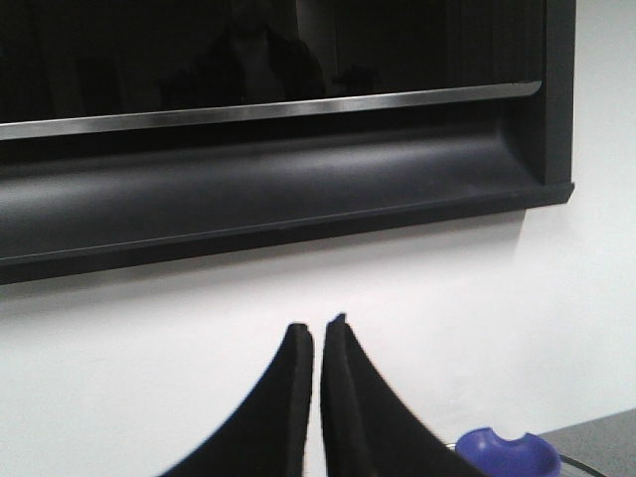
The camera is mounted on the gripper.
Depth reading at pixel [196, 129]?
1) 0.316 metres
2) 0.466 metres
-> 2) 0.466 metres
Tell me the distance from the viewpoint to pixel [546, 381].
1) 1.138 metres
2) 0.631 metres
-> 2) 0.631 metres
depth of pixel [270, 337]
1) 0.536 metres
2) 0.793 metres
-> 1) 0.536 metres
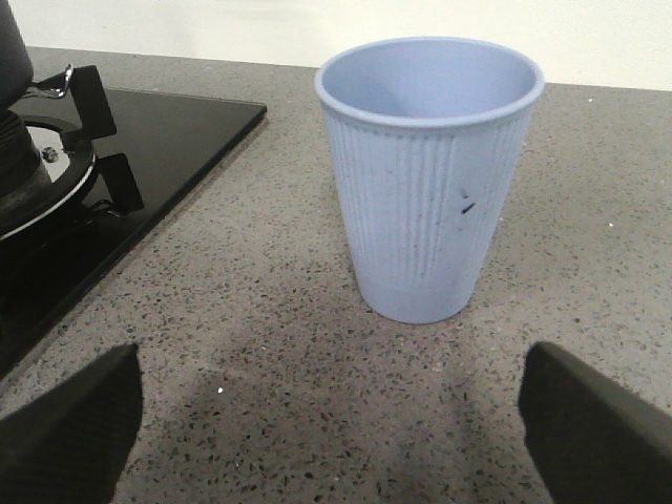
Depth reading at pixel [97, 98]?
1) 0.691 metres
2) 0.353 metres
-> 2) 0.353 metres
Tell me the distance from the viewpoint to pixel [192, 316].
1) 0.544 metres
2) 0.249 metres
-> 2) 0.249 metres
depth of pixel [399, 423]
1) 0.198 metres
2) 0.407 metres
3) 0.096 metres
-> 1) 0.198 metres
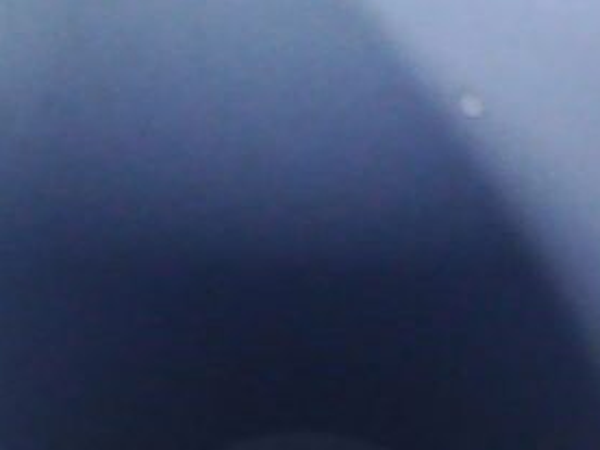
Depth reading at pixel [292, 157]?
1) 0.496 metres
2) 0.119 metres
3) 0.243 metres
4) 1.012 metres
-> 2) 0.119 metres
Tell me the distance from the viewpoint to pixel [477, 77].
1) 0.106 metres
2) 0.218 metres
-> 1) 0.106 metres
depth of pixel [485, 81]
1) 0.197 metres
2) 0.365 metres
3) 0.106 metres
-> 3) 0.106 metres
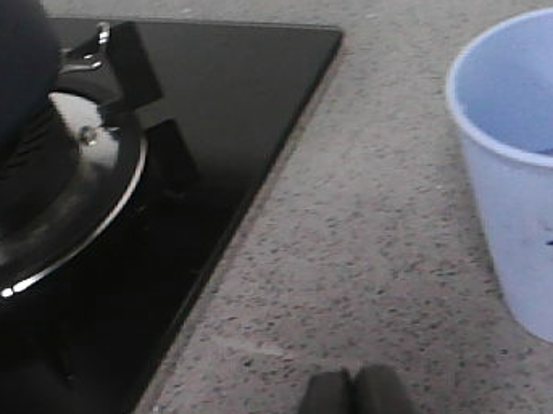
Depth reading at pixel [381, 182]?
1) 0.242 metres
2) 0.980 metres
3) 0.615 metres
4) 0.386 metres
-> 4) 0.386 metres
Tell me the distance from the viewpoint to pixel [460, 44].
1) 0.451 metres
2) 0.238 metres
3) 0.855 metres
-> 1) 0.451 metres
depth of pixel [47, 31]
1) 0.723 metres
2) 0.381 metres
-> 2) 0.381 metres
